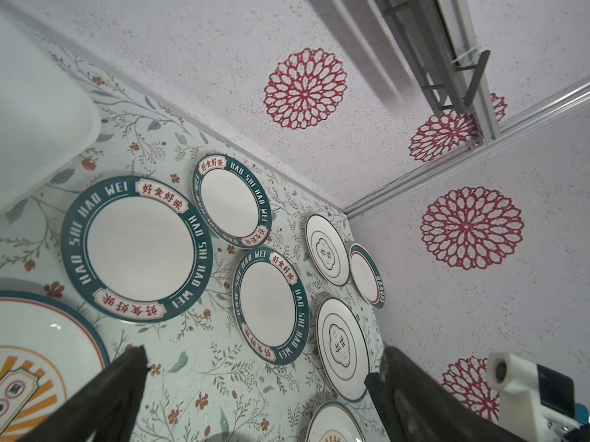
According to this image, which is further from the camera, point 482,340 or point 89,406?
point 482,340

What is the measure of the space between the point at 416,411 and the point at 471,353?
71.2 cm

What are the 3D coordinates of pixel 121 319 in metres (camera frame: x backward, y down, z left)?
(-0.232, 0.095, 0.178)

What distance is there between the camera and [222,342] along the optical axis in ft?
1.09

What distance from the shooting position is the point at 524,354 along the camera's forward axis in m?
0.59

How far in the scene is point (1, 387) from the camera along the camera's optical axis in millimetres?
164

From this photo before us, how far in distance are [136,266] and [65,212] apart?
9.4cm

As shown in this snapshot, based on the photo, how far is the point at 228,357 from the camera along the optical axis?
13.02 inches

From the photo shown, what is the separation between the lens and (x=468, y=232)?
71.1 cm

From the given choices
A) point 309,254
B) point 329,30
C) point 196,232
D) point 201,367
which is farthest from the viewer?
point 309,254

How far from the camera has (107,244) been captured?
10.22 inches

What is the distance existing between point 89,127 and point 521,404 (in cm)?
46.4

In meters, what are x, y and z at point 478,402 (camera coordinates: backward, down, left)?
(-0.613, 0.377, -0.401)

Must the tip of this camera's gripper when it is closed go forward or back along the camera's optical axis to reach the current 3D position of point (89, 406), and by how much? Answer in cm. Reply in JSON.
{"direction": "back", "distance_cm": 3.4}

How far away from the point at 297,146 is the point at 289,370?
46.9 cm

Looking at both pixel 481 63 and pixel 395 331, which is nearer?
pixel 481 63

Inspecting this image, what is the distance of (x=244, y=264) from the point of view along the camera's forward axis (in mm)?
406

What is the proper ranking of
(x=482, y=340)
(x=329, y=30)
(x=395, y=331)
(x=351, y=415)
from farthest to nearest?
(x=395, y=331), (x=482, y=340), (x=351, y=415), (x=329, y=30)

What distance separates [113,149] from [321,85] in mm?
398

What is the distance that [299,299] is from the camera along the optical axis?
1.583ft

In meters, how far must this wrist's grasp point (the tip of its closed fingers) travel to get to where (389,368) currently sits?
0.05

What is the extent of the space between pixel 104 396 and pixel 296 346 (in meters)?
0.40

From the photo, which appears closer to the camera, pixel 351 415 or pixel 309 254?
pixel 351 415

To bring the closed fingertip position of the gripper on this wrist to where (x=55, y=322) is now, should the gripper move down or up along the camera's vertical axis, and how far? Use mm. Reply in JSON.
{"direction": "down", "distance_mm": 38}

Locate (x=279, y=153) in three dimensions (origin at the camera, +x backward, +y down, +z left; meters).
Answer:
(-0.645, -0.166, 0.046)

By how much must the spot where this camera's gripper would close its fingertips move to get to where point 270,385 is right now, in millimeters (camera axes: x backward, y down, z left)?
(-275, 180, 25)

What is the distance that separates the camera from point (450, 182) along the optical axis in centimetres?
76.9
